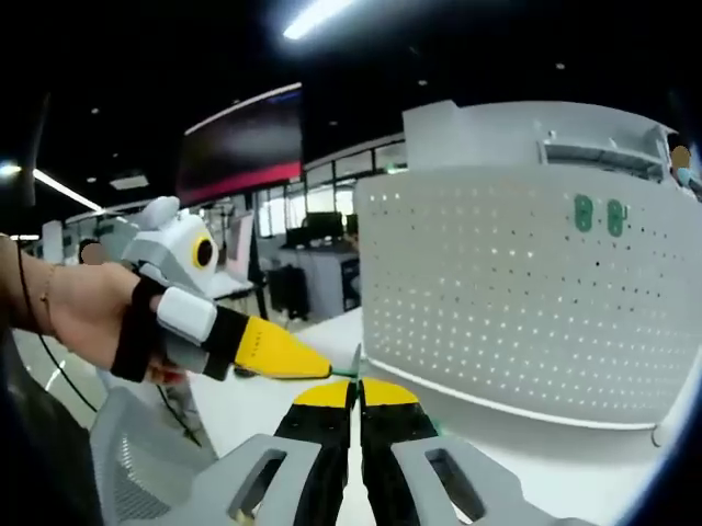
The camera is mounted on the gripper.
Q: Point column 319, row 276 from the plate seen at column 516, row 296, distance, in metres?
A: approx. 2.518m
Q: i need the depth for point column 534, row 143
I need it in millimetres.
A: approx. 1717mm
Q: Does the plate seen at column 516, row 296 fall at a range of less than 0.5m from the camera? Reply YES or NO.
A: YES
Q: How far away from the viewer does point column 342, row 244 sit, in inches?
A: approx. 119.1in
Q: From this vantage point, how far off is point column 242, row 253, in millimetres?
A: approx. 748mm
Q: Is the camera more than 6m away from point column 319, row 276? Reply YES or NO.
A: NO
